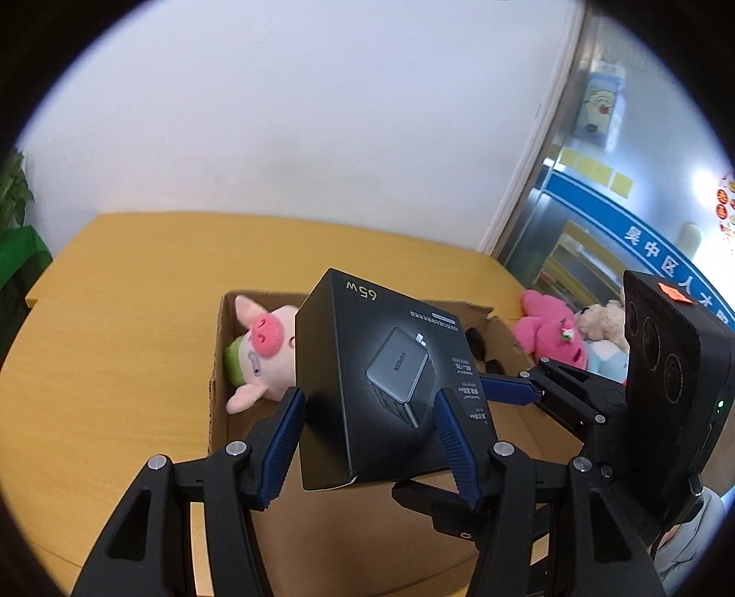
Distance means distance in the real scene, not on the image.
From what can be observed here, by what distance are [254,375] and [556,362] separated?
0.262 m

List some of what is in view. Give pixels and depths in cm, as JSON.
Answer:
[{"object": "cardboard box", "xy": [219, 368], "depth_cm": 23.5}, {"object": "black charger box", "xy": [391, 391], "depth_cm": 11.4}, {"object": "pig plush", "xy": [264, 349], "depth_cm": 24.8}]

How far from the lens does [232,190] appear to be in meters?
0.621

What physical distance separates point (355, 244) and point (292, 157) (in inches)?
11.27

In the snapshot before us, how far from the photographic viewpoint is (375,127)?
24.49 inches

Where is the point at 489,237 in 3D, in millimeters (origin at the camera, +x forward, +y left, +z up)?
(991, -460, 309)

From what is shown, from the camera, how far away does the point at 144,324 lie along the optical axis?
12.34 inches

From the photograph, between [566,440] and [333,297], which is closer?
[333,297]

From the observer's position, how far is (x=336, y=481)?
0.295 ft

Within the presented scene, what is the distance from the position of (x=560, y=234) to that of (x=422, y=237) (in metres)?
0.513

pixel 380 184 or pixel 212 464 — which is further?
pixel 380 184

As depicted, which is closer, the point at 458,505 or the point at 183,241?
the point at 458,505

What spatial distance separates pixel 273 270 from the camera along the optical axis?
0.513m

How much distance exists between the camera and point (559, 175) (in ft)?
2.509

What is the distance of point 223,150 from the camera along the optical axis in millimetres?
541

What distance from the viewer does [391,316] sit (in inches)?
5.47

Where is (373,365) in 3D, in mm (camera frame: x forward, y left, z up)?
(116, -2, -20)

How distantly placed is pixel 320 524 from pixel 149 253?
0.557m
